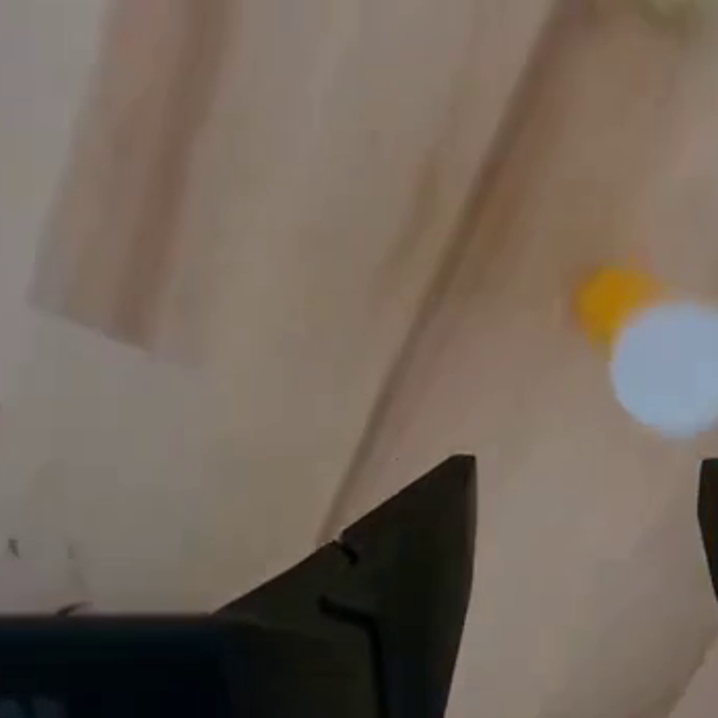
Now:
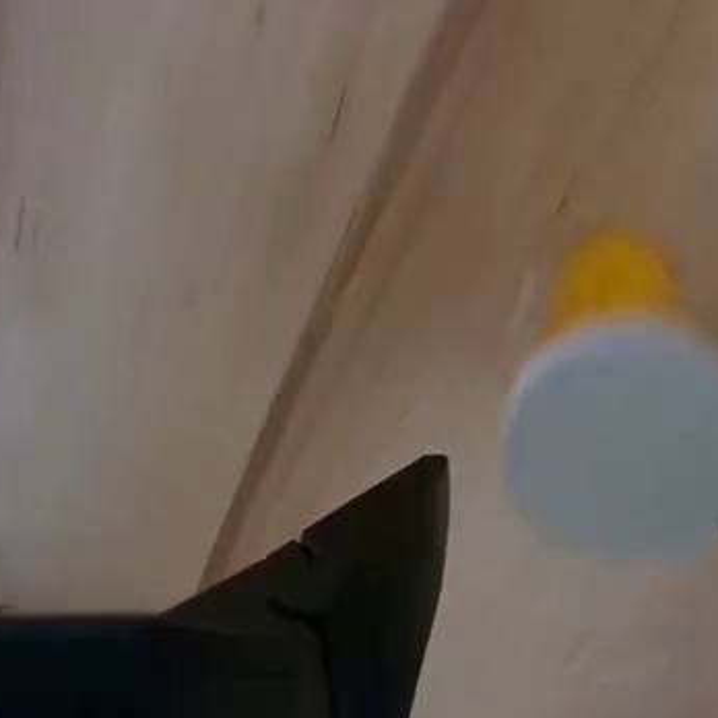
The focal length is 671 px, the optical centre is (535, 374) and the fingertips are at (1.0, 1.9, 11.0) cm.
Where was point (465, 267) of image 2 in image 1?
[514, 298]
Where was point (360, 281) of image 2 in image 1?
[440, 316]
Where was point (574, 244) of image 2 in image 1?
[587, 279]
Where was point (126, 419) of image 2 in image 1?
[248, 442]
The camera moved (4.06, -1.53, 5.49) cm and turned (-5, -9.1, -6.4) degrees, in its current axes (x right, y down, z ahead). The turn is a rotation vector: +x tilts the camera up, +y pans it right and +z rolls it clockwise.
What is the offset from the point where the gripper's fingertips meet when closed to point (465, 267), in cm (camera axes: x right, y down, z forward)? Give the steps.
Same point in image 1: (514, 298)
Lens distortion: small
Without the rotation = (514, 298) rotated by (5, 9.1, 6.4) degrees = (634, 241)
Shift in x = 634 - 465 = 169 px
Pixels from centre = 634 - 535 = 99 px
Depth = (focal length · move right - pixels from centre · move ahead) / shift = (671 · 4.06 - 99 · 5.49) / 169 = (2724.26 - 543.51) / 169 = 2180.75 / 169 = 12.9 cm
Right of the camera = (x - centre x) · depth / focal length = (465 - 535) · 12.9 / 671 = -1.3 cm
Down from the camera = (y - centre y) · depth / focal length = (267 - 374) · 12.9 / 671 = -2.1 cm
Offset = (right, down, depth) - fingertips = (-1.3, -2.1, 12.9) - (1.0, 1.9, 11.0) = (-2.3, -4.0, 1.9) cm
If I closed now, would that point be between the fingertips? no
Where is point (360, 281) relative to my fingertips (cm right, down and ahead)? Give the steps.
Same point in image 1: (440, 316)
Lens distortion: small
Without the rotation = (440, 316) rotated by (5, 9.1, 6.4) degrees = (557, 253)
Shift in x = 557 - 360 = 197 px
Pixels from centre = 557 - 535 = 22 px
Depth = (focal length · move right - pixels from centre · move ahead) / shift = (671 · 4.06 - 22 · 5.49) / 197 = (2724.26 - 120.78) / 197 = 2603.48 / 197 = 13.2 cm
Right of the camera = (x - centre x) · depth / focal length = (360 - 535) · 13.2 / 671 = -3.4 cm
Down from the camera = (y - centre y) · depth / focal length = (281 - 374) · 13.2 / 671 = -1.8 cm
Offset = (right, down, depth) - fingertips = (-3.4, -1.8, 13.2) - (1.0, 1.9, 11.0) = (-4.4, -3.7, 2.2) cm
If I closed now, would that point be between the fingertips? no
